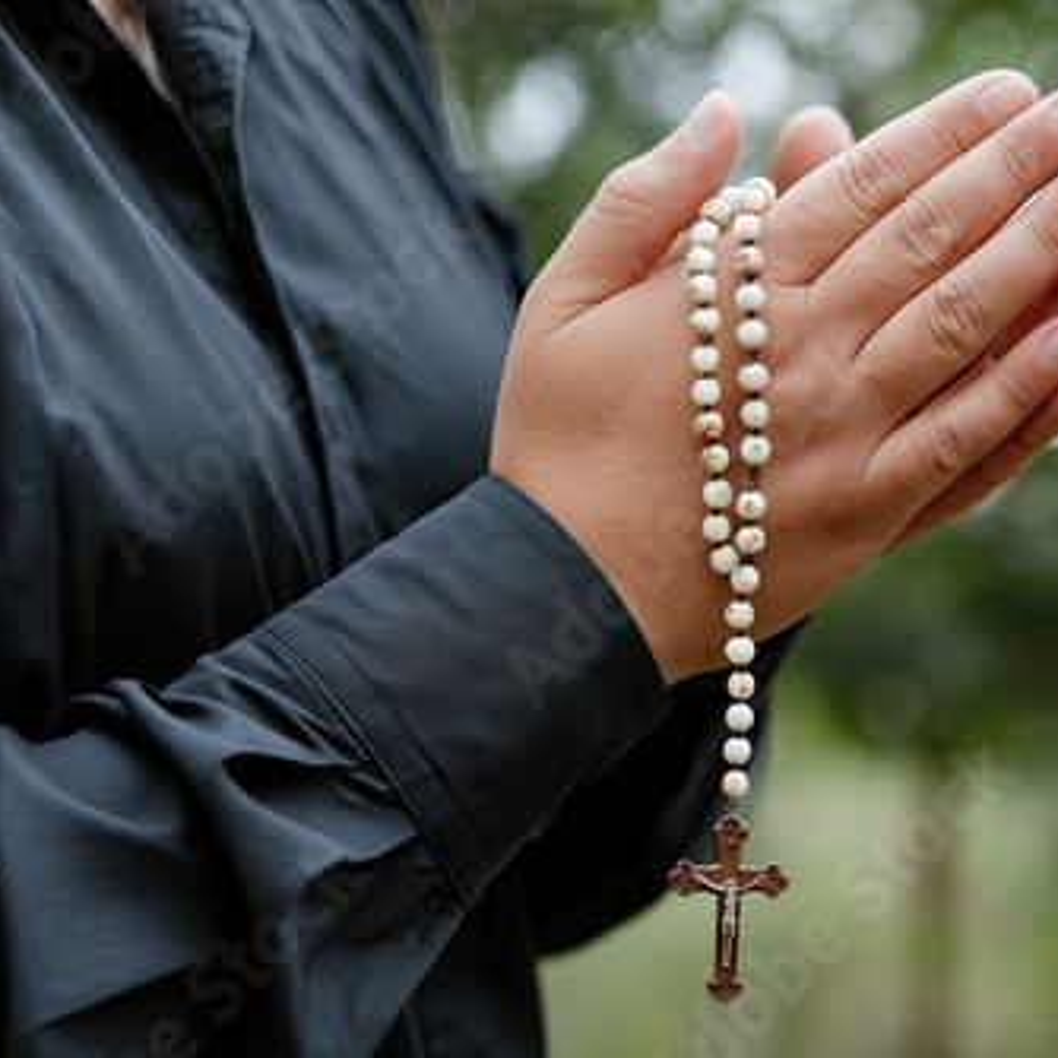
Prompt: Width across the crucifix pendant, please. Answer in mm. Leave out the unit.
Response: 27

Prompt: Depth to the crucifix pendant, please. Answer in mm. Leave out the unit.
Response: 625

Prompt: how long is the thing, the crucifix pendant
Answer in mm. Leave out the unit.
Response: 47

